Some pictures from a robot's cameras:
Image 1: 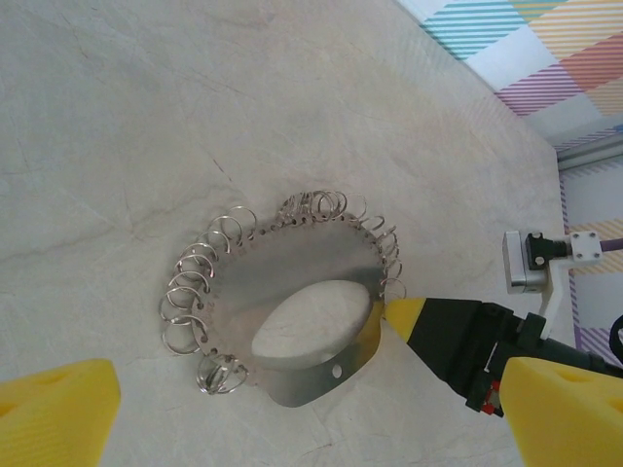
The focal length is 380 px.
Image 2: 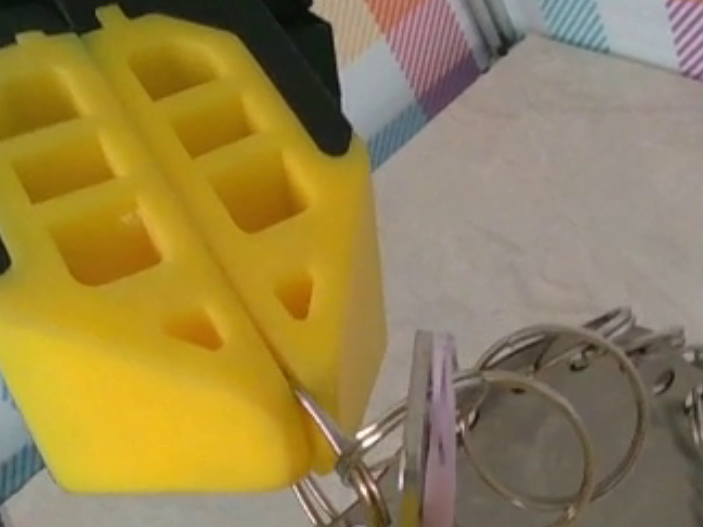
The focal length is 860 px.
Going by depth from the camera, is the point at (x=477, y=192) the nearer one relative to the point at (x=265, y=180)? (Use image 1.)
no
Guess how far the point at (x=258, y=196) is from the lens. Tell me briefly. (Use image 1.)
10.1 in.
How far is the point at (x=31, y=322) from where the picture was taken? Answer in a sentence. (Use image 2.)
The camera is 3.6 in from the point at (x=31, y=322).
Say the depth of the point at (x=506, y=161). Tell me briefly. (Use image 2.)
Looks like 31.0 in.
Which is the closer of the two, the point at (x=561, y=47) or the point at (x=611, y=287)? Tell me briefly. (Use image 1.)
Should be the point at (x=561, y=47).
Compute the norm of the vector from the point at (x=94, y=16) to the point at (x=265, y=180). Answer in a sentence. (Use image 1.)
It's about 5.3 in.
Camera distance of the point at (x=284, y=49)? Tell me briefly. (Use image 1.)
11.6 in, roughly.
